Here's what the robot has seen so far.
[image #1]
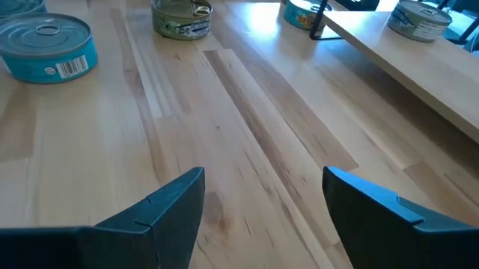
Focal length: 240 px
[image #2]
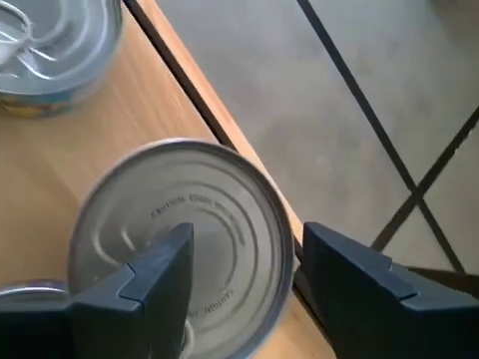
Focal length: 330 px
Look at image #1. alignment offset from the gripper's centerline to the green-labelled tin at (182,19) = 94 millimetres to the left, 87 millimetres up.
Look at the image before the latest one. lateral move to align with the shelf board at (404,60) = 207 millimetres to the right.
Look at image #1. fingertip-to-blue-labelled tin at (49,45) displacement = 200 millimetres to the left, 55 millimetres up, 153 millimetres forward.
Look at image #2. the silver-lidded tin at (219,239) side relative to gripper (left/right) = Left.
